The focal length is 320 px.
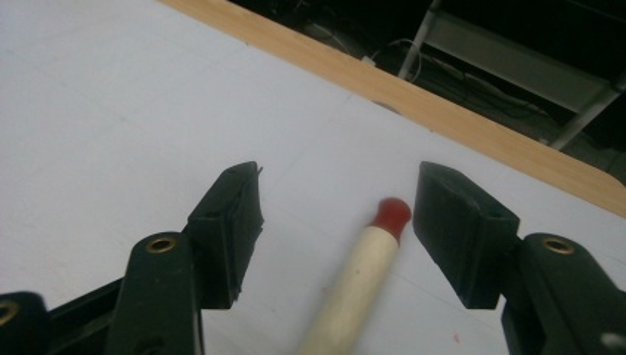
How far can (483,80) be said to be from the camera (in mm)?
1711

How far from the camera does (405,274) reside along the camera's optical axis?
19.2cm

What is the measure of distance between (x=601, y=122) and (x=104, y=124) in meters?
1.884

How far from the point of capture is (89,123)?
222 mm

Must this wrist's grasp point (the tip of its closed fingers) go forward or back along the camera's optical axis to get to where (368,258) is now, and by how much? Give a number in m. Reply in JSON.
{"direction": "forward", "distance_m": 0.058}

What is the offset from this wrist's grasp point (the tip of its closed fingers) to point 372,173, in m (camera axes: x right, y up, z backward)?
(0.036, 0.009, -0.129)

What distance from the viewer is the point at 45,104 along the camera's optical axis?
22.5 cm

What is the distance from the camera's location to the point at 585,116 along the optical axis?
1270 mm

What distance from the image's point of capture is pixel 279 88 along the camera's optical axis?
0.289m

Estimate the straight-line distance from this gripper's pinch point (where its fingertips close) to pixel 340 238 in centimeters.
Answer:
9.4

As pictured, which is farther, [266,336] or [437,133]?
[437,133]

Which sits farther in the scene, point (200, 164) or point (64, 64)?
point (64, 64)

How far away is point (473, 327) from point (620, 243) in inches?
6.30

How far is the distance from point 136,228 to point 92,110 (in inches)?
4.34

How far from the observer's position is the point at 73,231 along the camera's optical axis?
0.172 m

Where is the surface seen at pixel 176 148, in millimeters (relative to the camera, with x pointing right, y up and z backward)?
(-94, 20, -222)

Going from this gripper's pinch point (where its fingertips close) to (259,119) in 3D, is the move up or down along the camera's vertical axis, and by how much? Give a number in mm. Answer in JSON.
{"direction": "up", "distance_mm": 53}

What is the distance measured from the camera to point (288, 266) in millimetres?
182

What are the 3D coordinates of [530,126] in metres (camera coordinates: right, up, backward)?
(1.112, 0.258, -1.624)

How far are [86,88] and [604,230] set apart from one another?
1.360 feet

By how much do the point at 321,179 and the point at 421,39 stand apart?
142.0cm

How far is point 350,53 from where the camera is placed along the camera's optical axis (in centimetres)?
174.3

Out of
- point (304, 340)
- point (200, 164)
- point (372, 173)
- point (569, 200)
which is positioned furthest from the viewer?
point (569, 200)

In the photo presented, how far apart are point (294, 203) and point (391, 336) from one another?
0.314 ft

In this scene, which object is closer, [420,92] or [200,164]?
[200,164]

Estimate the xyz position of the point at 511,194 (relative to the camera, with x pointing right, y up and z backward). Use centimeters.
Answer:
(15.9, -1.4, -25.5)

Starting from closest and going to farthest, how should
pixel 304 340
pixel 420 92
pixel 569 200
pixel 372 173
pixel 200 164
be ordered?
1. pixel 304 340
2. pixel 200 164
3. pixel 372 173
4. pixel 569 200
5. pixel 420 92
